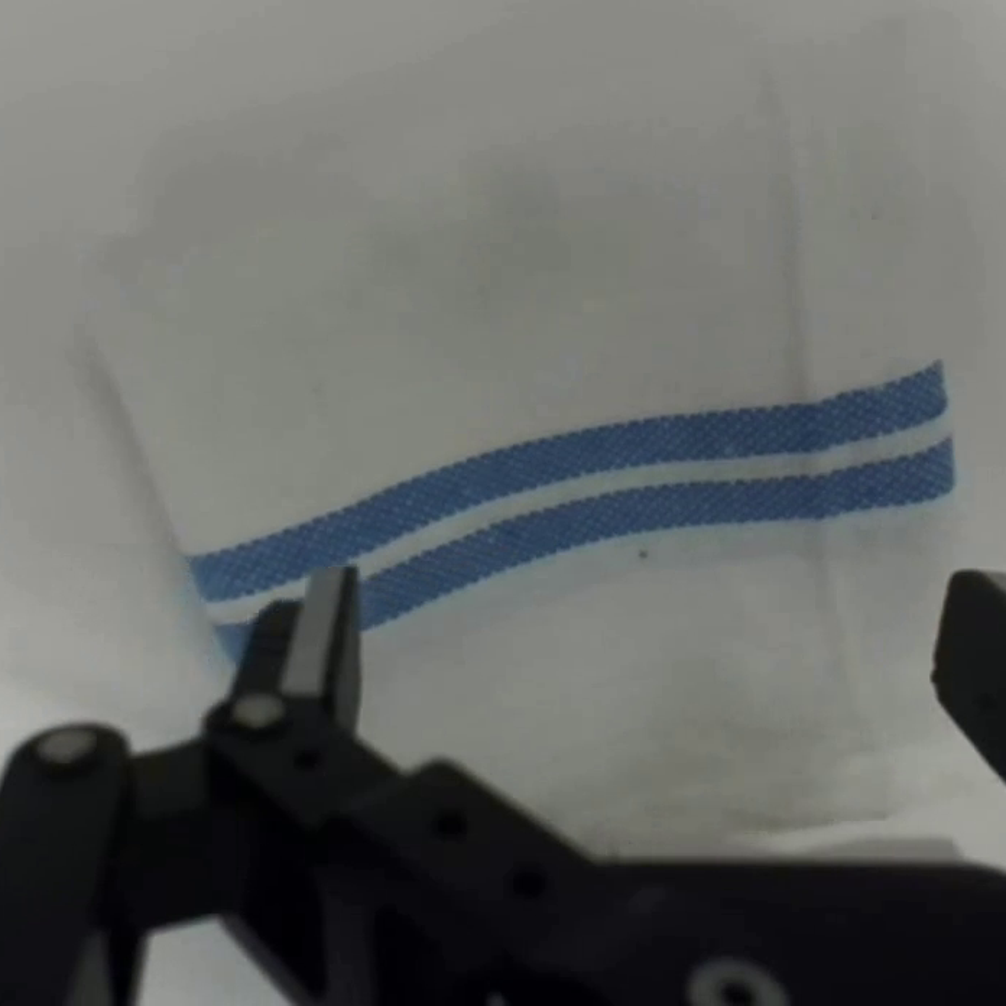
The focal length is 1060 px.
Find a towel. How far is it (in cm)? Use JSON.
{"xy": [518, 328], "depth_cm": 21.7}
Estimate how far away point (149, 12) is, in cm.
18.8
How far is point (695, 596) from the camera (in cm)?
24.4
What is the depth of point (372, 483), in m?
0.224
